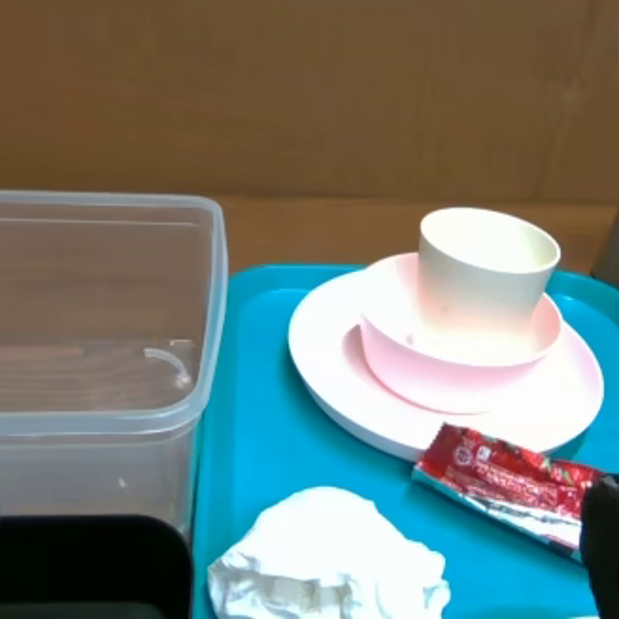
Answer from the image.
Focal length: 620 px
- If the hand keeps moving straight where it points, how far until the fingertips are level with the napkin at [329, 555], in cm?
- 8.2 centimeters from the fingertips.
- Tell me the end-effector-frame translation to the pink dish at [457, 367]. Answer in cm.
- It's 8.5 centimeters to the right, 10.7 centimeters down and 19.5 centimeters forward.
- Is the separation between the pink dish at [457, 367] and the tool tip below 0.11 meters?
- No.
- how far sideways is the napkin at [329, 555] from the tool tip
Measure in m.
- That's 0.013 meters to the right.
